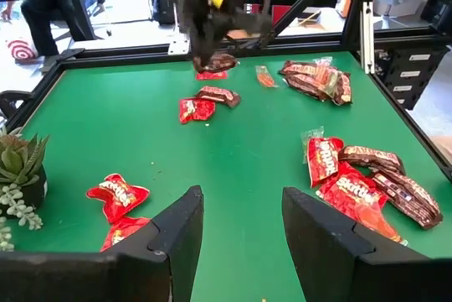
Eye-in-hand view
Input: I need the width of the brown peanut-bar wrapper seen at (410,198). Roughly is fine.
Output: 39 mm
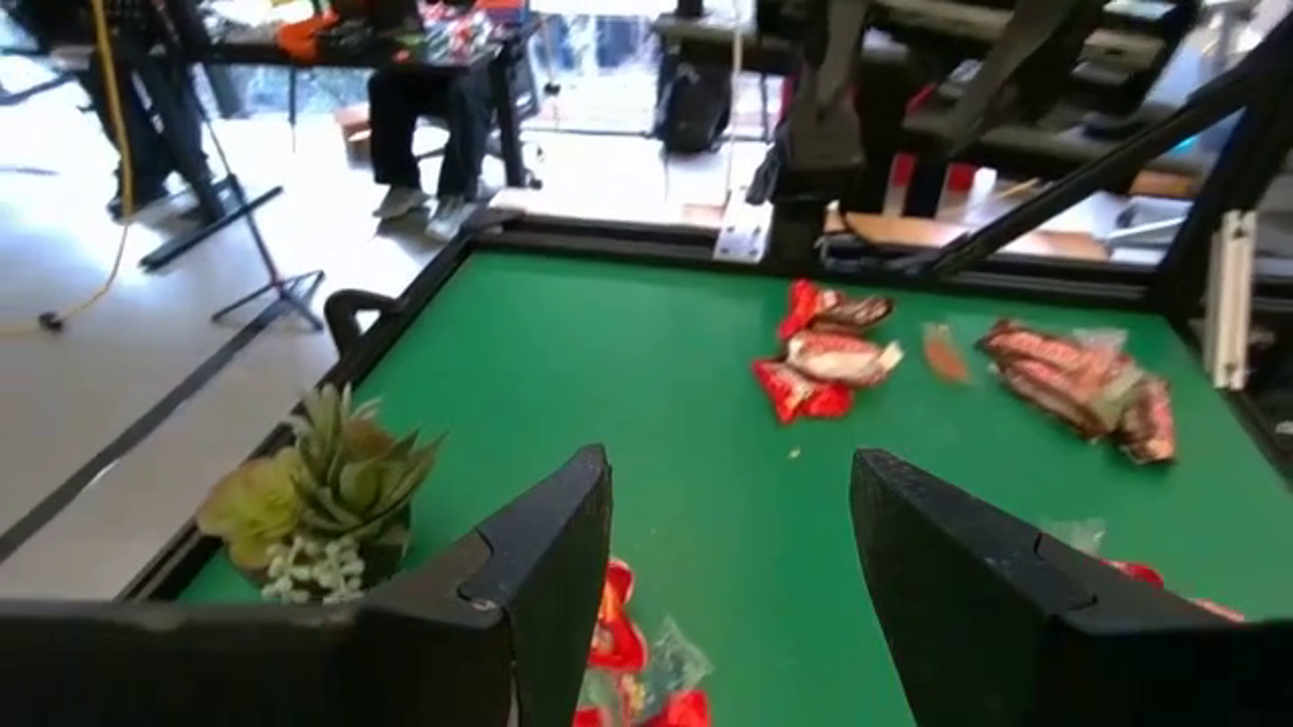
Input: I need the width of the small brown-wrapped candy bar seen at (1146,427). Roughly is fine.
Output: 40 mm
